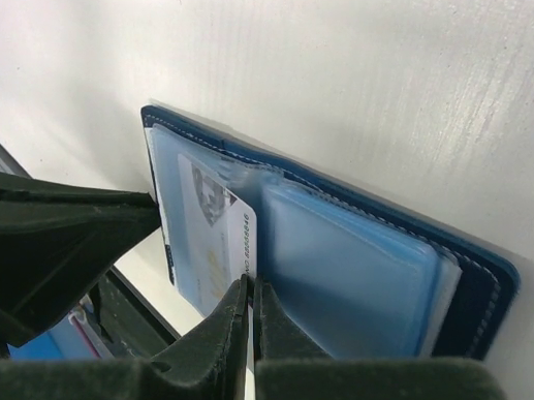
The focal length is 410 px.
Operator: In the direction the gripper is pointing, how far off is the pale credit card near 221,224?
Robot: About 1.9 cm.
Operator: Is the gap between the fingertips and the card holder near 375,281 smaller than 8.3 cm? True or false?
Robot: True
Operator: distance left right from fingers to the pale credit card near 221,224?
Robot: I'd say 1.2 cm left.
